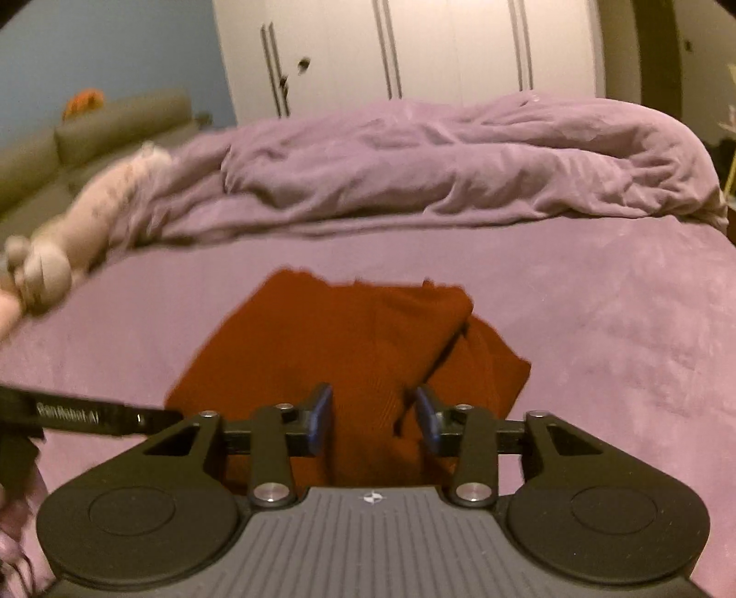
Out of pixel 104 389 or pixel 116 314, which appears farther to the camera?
pixel 116 314

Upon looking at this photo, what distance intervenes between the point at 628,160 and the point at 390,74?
1788 mm

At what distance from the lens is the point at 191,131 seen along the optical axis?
1.591 metres

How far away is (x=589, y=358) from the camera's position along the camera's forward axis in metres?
0.258

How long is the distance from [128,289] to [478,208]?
666mm

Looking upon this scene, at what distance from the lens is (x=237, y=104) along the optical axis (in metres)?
2.145

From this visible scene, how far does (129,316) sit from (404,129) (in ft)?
2.137

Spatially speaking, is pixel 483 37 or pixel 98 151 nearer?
pixel 98 151

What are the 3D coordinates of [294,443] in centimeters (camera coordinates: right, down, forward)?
(-2.2, 3.7, 9.0)

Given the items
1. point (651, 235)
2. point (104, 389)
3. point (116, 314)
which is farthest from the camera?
point (116, 314)

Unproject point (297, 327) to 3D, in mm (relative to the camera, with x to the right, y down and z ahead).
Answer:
(-55, 12, 249)

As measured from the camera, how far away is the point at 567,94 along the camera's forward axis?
147.1 centimetres

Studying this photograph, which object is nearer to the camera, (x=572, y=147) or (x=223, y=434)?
(x=223, y=434)

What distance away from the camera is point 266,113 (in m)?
2.136

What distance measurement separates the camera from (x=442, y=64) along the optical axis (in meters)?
1.635

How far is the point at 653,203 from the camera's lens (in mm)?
435

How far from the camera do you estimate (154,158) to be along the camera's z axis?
815 millimetres

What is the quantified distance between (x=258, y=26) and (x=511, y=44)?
1720 millimetres

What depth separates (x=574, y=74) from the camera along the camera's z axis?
1376mm

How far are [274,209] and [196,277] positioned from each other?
199mm

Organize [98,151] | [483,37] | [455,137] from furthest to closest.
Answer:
[483,37], [98,151], [455,137]

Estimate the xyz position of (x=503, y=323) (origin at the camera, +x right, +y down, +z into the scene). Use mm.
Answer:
(129, 12, 321)

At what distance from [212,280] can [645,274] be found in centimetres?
62.2
